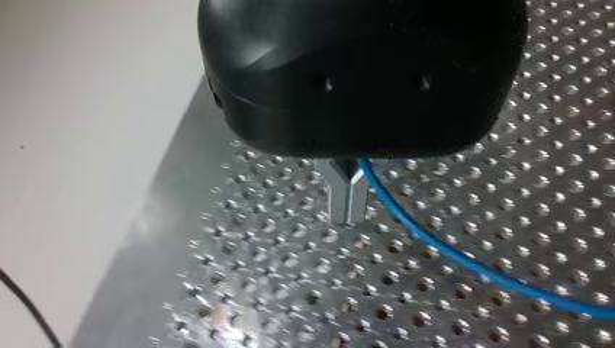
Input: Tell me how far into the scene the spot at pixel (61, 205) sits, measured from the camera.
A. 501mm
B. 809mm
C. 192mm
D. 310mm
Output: D.
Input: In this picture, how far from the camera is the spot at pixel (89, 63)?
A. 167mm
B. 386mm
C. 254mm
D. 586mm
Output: B.
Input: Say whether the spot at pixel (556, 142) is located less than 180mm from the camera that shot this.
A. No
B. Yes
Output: A.
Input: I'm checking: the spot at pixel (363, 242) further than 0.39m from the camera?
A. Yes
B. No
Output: B.
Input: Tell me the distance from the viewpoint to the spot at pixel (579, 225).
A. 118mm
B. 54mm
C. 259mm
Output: C.
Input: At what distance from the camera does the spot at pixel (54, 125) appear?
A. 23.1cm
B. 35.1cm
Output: B.
